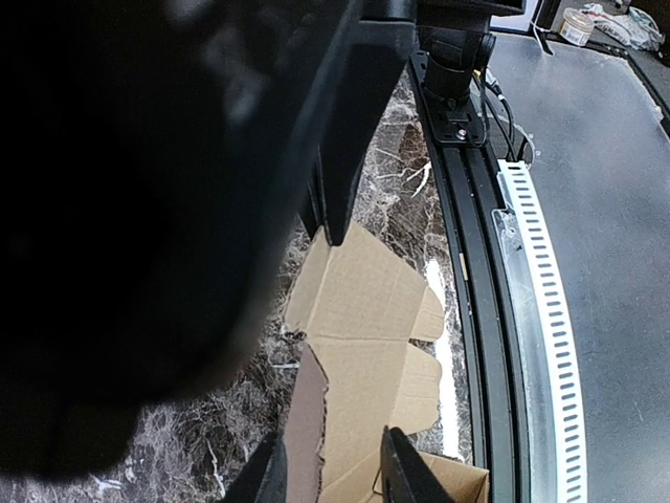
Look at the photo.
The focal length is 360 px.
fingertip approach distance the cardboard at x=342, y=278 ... 68 mm
